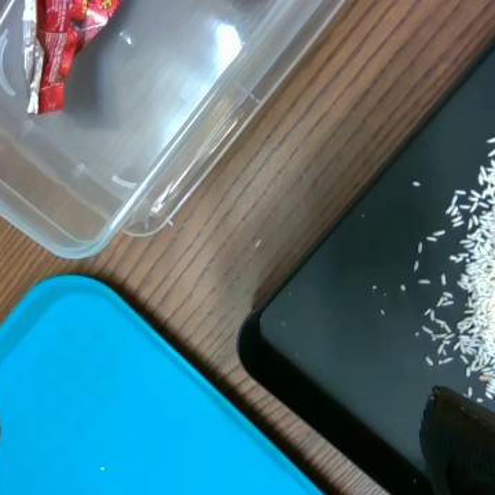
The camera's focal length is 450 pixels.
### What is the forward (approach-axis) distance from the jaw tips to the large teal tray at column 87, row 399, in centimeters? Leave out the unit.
17.6

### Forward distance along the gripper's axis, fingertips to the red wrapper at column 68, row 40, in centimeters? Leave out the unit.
21.2

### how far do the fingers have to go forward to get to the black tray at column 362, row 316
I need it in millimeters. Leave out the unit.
165

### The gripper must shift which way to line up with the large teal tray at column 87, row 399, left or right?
left

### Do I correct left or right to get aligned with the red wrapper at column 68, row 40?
left

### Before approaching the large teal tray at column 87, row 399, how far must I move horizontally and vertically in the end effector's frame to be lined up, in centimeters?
8.8 to the left, 16.5 down

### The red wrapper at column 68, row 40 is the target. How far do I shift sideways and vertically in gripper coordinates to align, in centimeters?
8.2 to the left, 7.3 up

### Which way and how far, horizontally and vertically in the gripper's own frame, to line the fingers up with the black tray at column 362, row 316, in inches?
3.8 to the right, 3.4 down

